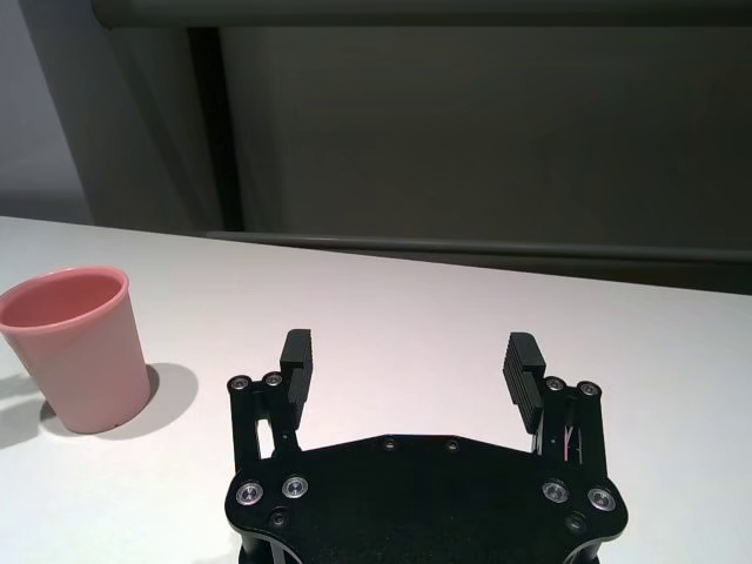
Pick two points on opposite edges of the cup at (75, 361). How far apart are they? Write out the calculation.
Actual size: about 9.8 cm
Opposite edges: (57, 272), (91, 433)
Size in the image = sqrt((91 - 57)^2 + (433 - 272)^2) = 165 px
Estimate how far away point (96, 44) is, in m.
0.62
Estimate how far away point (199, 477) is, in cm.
25.3
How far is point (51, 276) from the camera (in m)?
0.27
